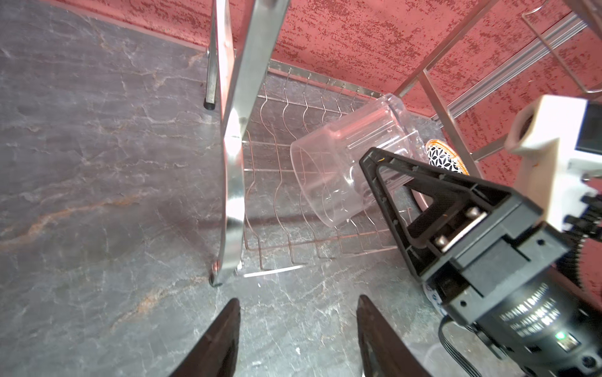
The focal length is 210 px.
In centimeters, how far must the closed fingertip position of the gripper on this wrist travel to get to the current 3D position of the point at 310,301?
19.5

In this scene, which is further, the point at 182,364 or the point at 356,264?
the point at 356,264

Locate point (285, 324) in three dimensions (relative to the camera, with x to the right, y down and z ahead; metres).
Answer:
(-0.015, 0.149, 0.246)

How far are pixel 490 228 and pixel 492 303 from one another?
0.119ft

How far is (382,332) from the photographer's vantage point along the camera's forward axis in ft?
0.23

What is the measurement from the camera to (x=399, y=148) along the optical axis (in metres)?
0.16

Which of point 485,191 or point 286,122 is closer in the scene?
point 485,191

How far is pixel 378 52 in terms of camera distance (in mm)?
450

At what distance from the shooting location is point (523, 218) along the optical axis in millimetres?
102

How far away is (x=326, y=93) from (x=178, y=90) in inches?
11.28

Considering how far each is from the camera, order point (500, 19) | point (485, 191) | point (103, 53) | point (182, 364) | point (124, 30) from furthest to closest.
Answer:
point (500, 19)
point (124, 30)
point (103, 53)
point (485, 191)
point (182, 364)

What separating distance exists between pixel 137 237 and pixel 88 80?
194 millimetres

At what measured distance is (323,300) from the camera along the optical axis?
27.8cm

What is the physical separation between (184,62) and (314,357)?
0.42 meters

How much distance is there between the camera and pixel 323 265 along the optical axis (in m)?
0.30

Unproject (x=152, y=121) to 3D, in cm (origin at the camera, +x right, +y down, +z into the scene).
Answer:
(-18.6, -7.9, 27.1)

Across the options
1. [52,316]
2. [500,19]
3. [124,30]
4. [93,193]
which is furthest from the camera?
[500,19]

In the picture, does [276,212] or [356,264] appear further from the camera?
[356,264]

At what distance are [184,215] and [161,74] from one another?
199 mm

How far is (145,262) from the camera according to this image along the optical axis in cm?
21.2

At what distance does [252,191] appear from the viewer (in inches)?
11.57

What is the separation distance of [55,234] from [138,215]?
62 mm

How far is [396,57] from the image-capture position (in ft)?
1.54

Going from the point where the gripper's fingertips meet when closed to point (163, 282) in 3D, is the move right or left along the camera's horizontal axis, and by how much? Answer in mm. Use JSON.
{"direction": "left", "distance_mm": 134}

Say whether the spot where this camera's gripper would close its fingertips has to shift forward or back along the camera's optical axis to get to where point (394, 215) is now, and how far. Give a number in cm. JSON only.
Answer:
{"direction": "forward", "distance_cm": 4.6}

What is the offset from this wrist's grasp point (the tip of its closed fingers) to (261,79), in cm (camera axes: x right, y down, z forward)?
(-1.6, -9.7, 0.4)

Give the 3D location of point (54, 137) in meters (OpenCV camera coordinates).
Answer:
(-0.253, -0.048, 0.219)
